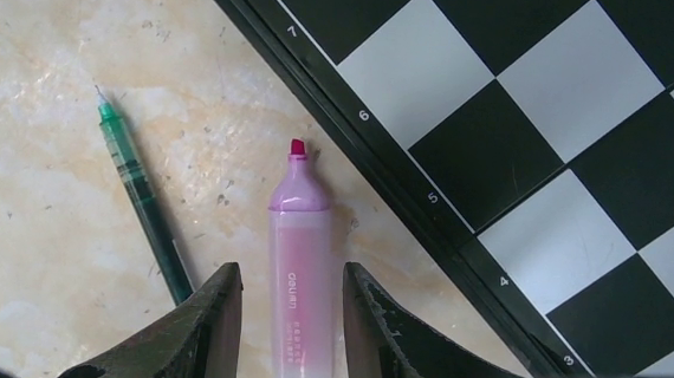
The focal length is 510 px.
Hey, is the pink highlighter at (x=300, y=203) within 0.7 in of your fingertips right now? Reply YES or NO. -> NO.
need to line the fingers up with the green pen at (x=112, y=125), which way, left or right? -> Left.
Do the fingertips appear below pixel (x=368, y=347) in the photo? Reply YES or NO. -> NO.
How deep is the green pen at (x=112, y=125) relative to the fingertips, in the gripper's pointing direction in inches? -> 2.6 in.
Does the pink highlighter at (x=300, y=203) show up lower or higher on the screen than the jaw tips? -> Higher.
